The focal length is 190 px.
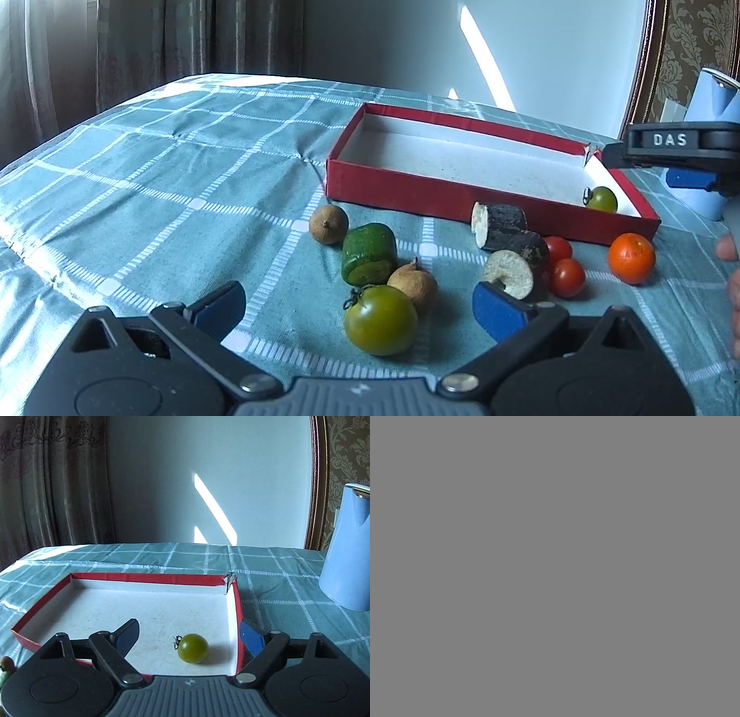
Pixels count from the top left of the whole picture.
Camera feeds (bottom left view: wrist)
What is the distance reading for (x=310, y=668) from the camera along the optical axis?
0.052 metres

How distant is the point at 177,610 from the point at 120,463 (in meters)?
1.156

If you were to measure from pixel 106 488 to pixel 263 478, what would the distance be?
97.9cm

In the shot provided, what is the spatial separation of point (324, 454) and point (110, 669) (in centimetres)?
95.5

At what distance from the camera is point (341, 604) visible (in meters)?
0.273

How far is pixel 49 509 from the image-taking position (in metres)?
0.822

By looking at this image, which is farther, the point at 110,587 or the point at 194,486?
the point at 194,486

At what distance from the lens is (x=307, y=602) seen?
0.293 metres

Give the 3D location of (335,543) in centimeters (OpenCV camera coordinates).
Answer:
(29.4, -4.9, 29.3)

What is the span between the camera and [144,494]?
43.88 inches

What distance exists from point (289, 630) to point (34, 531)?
1055mm

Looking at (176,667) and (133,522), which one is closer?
(176,667)

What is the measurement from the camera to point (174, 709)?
0.042 meters

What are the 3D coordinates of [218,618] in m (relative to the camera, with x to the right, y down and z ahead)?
(0.048, 0.075, 0.270)

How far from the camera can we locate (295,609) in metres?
0.278

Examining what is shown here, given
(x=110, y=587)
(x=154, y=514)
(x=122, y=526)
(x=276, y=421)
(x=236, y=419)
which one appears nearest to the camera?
(x=110, y=587)

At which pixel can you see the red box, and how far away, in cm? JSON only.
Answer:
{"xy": [150, 578], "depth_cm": 33.3}

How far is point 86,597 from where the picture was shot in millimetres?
323

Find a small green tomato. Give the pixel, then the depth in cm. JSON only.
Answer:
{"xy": [193, 648], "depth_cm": 18.9}
